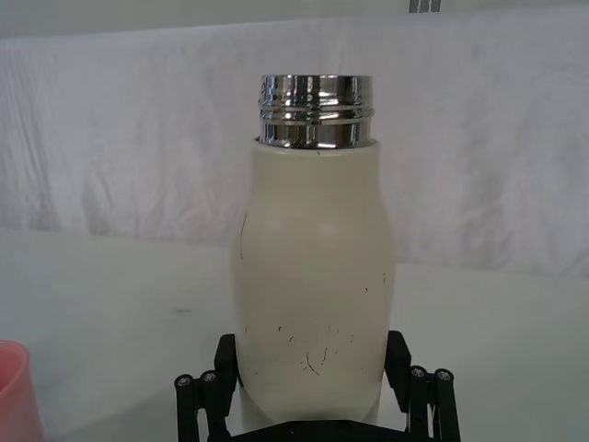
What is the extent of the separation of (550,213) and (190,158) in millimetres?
518

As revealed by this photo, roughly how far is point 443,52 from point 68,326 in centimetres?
52.6

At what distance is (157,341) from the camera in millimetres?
343

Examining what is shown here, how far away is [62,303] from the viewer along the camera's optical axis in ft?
1.346

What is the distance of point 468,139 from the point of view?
46.8cm

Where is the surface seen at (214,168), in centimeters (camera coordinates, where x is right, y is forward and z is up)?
(-12.9, 56.0, 8.9)

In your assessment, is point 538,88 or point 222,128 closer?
point 538,88

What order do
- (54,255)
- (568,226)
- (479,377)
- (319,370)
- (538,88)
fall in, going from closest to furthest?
1. (319,370)
2. (479,377)
3. (538,88)
4. (568,226)
5. (54,255)

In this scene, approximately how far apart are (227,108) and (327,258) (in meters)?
0.455

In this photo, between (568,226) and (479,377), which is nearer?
(479,377)

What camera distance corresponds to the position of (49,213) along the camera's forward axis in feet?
2.195

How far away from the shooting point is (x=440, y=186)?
495 mm

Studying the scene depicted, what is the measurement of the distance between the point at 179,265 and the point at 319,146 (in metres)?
0.425

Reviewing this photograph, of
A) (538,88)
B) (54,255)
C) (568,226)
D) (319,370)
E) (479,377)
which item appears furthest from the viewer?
(54,255)

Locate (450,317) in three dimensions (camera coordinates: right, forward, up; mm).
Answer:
(155, 369, -92)

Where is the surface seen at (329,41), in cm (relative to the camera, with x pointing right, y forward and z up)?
(3.9, 46.2, 23.7)

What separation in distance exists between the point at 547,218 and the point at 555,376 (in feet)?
0.874

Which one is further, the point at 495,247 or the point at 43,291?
the point at 495,247

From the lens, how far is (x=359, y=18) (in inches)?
17.79

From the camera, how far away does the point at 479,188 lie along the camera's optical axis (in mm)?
485

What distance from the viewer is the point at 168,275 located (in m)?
0.470

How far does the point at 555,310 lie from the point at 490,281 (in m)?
0.073

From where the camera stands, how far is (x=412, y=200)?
51.0cm
